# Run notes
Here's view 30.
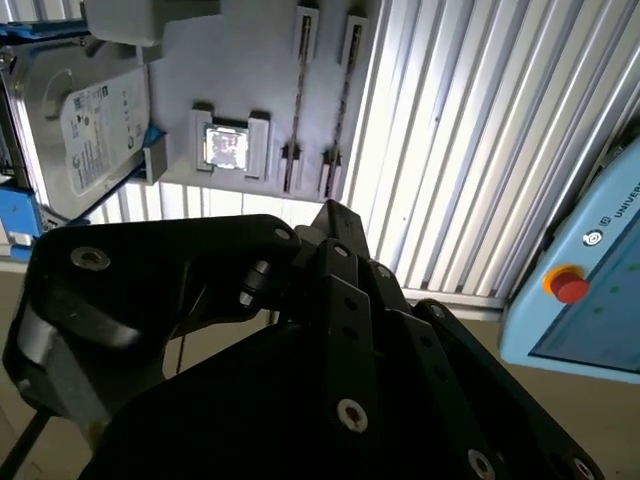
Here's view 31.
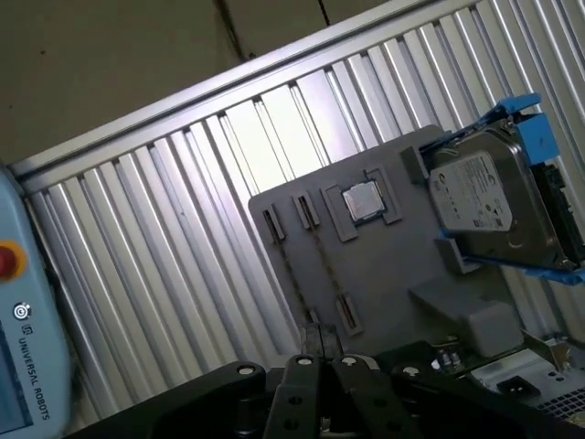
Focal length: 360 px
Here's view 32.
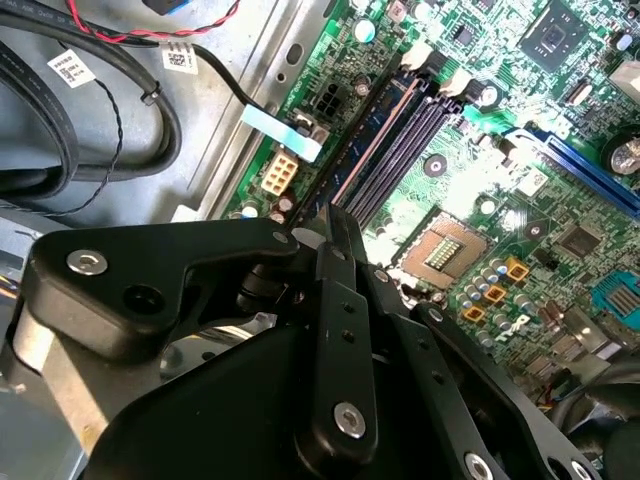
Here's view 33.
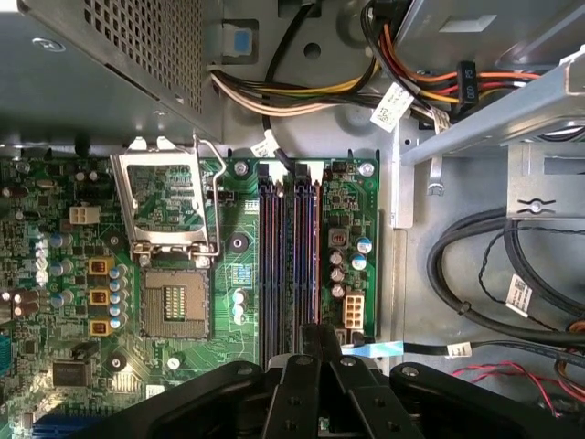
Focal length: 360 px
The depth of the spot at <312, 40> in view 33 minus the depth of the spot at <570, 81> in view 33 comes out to 14.3 centimeters.
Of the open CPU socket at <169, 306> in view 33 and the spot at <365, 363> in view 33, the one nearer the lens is the spot at <365, 363> in view 33.
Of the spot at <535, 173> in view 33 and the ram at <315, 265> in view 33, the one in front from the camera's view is the spot at <535, 173> in view 33.
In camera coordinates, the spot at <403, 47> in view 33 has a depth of 16.4 centimeters.
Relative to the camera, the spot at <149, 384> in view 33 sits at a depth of 22.0 centimeters.
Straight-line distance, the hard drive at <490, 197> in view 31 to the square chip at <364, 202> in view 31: 11.6 centimeters.
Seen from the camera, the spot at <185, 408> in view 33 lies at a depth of 8.6 centimeters.
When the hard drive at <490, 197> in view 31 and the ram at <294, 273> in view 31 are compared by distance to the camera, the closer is the hard drive.
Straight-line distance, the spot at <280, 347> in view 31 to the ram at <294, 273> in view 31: 7.9 centimeters.
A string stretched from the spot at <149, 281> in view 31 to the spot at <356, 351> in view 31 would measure 22.1 centimeters.
